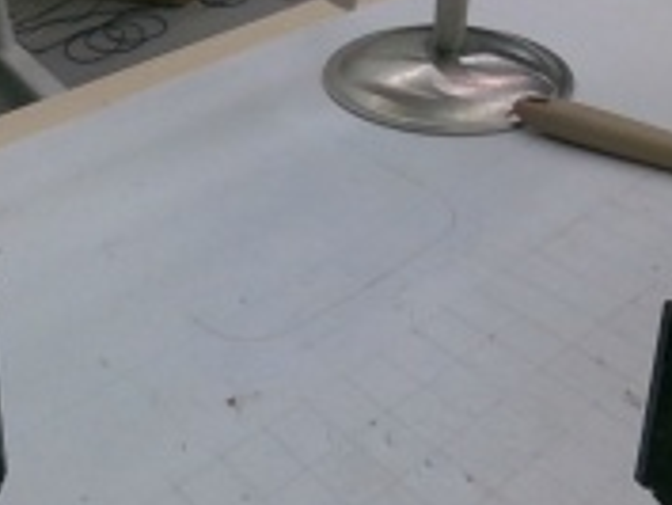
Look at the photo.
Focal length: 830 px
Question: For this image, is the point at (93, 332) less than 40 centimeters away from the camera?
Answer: Yes

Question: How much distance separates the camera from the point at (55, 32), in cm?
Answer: Roughly 218.8 centimeters

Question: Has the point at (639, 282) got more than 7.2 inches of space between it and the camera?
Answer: Yes

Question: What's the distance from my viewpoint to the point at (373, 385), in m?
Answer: Roughly 0.313 meters

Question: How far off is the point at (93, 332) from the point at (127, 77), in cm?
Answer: Roughly 24.5 centimeters

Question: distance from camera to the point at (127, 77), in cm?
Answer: Roughly 52.7 centimeters

